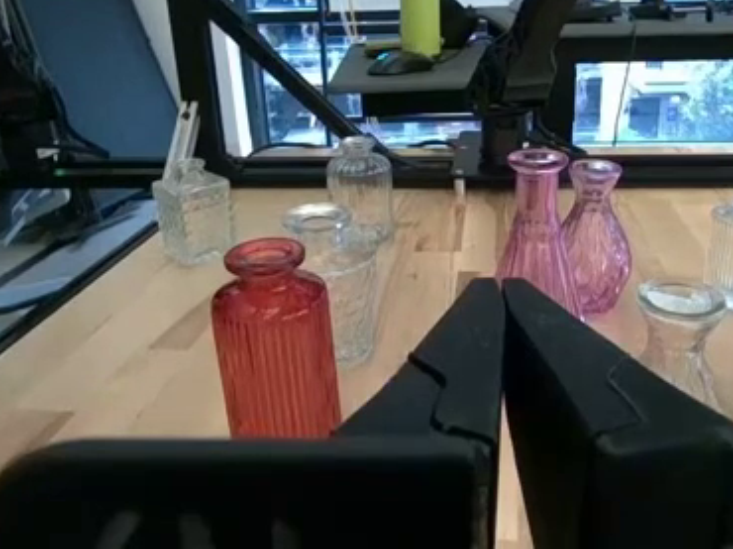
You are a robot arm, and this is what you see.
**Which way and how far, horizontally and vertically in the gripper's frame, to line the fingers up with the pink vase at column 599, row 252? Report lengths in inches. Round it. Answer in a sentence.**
It's 4 inches to the right and 6 inches down.

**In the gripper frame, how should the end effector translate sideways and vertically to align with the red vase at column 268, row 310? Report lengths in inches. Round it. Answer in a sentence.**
In the gripper frame, pointing the fingers straight at the red vase at column 268, row 310 calls for a shift of 3 inches to the left and 3 inches down.

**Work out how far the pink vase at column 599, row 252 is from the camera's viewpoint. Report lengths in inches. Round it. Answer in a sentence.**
The depth is 18 inches.

